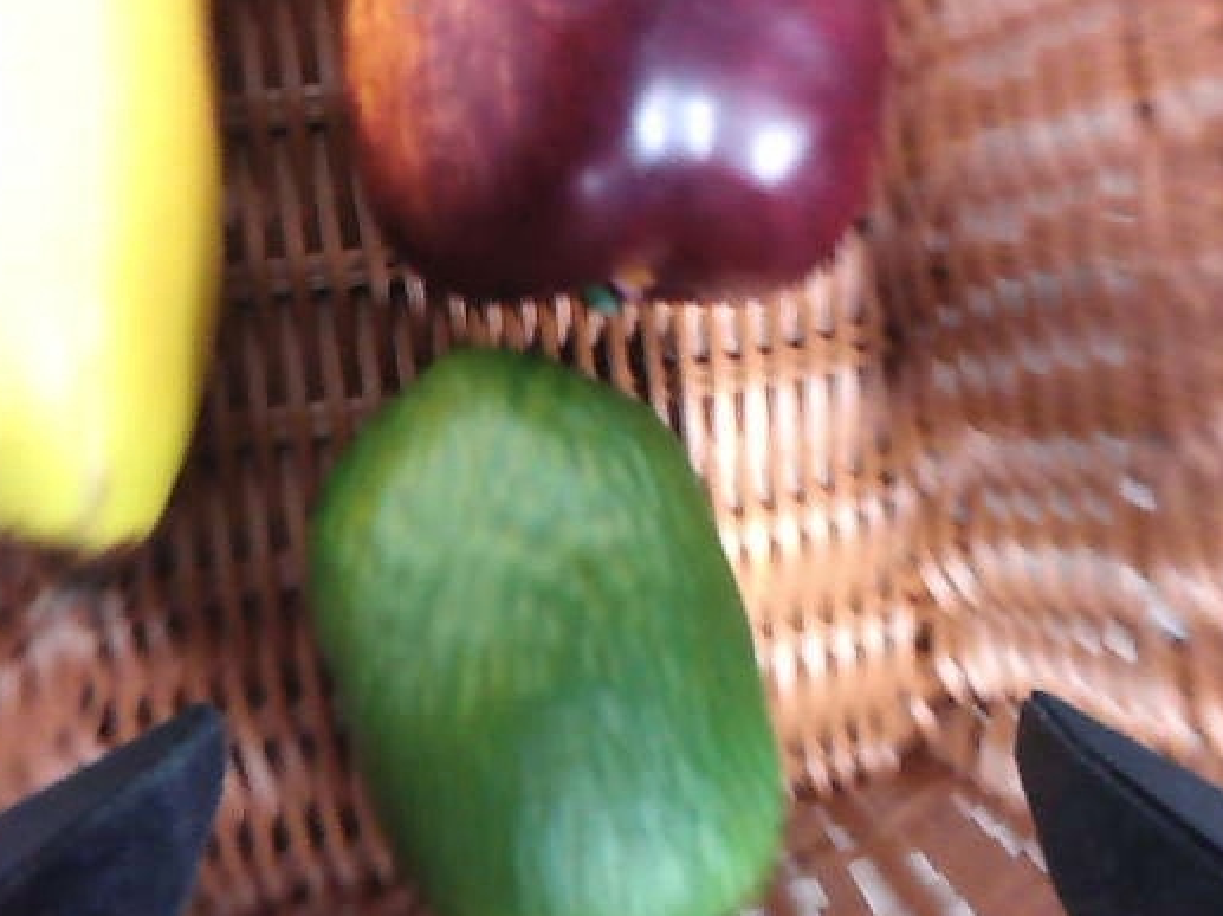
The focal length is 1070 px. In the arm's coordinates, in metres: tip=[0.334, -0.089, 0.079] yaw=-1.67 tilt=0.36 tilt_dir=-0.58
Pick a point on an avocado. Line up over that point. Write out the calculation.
Avocado: pixel (549, 668)
Where the gripper would land: (634, 728)
Offset right in the image ≈ -0.011 m
Offset up in the image ≈ 0.008 m
Image right, in the arm's axes = (cos(yaw), sin(yaw)) = (cos(-1.67), sin(-1.67)) = (-0.099, -0.995)
Image up, in the arm's axes = (-sin(yaw), cos(yaw)) = (0.995, -0.099)
Move = offset right × image right + offset up × image up = -0.011 × (-0.099, -0.995) + 0.008 × (0.995, -0.099) = (0.009, 0.010) m
Target = tip + move = (0.334, -0.089) + (0.009, 0.010) = (0.343, -0.079) m
Length of the move = √(0.009² + 0.010²) = 0.013 m
Lined up already (within 0.02 m)? 0.013 < 0.02, so yes
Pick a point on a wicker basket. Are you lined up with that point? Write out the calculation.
Wicker basket: pixel (1082, 375)
Where the gripper would land: (634, 728)
Offset right in the image ≈ 0.065 m
Offset up in the image ≈ 0.042 m
Image right, in the arm's axes = (cos(yaw), sin(yaw)) = (cos(-1.67), sin(-1.67)) = (-0.099, -0.995)
Image up, in the arm's axes = (-sin(yaw), cos(yaw)) = (0.995, -0.099)
Move = offset right × image right + offset up × image up = 0.065 × (-0.099, -0.995) + 0.042 × (0.995, -0.099) = (0.035, -0.069) m
Target = tip + move = (0.334, -0.089) + (0.035, -0.069) = (0.369, -0.158) m
Length of the move = √(0.035² + (-0.069)²) = 0.077 m
Lined up (within 0.02 m)? 0.077 ≥ 0.02, so no
